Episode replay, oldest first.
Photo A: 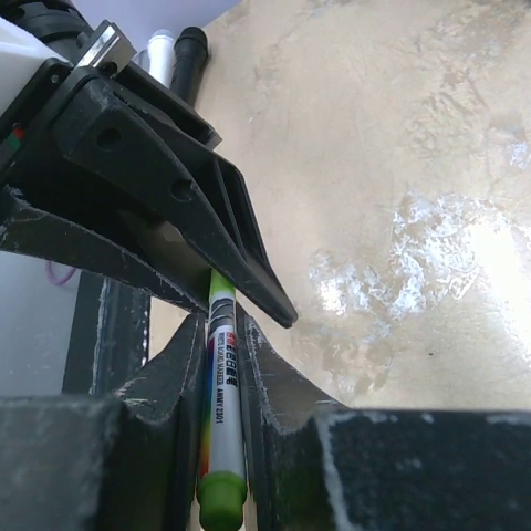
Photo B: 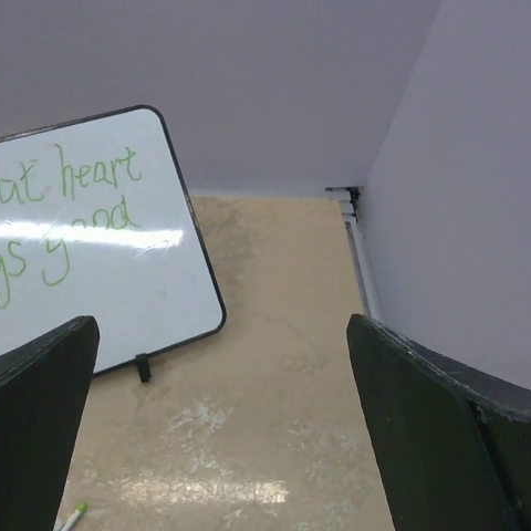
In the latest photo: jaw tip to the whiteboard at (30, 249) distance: 422 mm.
